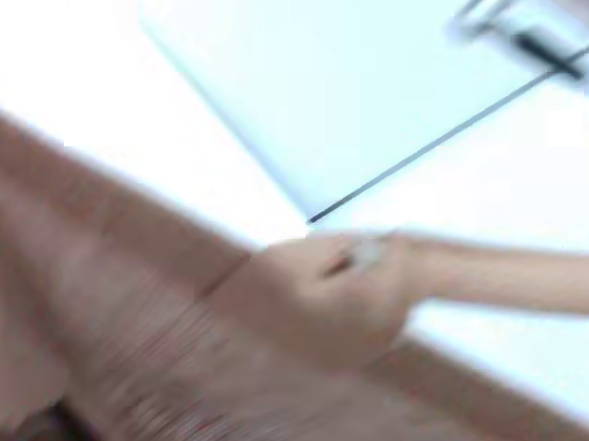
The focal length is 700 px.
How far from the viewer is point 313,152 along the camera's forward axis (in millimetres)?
753

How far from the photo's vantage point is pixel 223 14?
713mm

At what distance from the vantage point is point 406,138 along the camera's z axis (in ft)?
2.400

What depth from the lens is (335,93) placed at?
0.726 m

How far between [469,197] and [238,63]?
27.5cm

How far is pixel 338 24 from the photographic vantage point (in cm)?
69.9

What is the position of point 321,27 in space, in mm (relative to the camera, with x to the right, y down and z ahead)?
(27, -194, 703)

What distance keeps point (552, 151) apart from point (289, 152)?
265 mm

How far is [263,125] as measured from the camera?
75.1cm

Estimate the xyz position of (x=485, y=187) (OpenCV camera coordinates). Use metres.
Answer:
(0.191, -0.033, 0.705)

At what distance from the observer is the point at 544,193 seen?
0.683 metres

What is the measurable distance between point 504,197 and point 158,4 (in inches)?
15.77

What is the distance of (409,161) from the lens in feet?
2.404

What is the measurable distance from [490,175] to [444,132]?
2.55 inches

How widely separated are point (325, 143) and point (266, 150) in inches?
2.57

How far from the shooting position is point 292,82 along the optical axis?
28.70 inches

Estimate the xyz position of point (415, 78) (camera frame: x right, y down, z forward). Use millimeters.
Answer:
(122, -144, 707)

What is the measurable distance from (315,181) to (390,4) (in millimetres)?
201
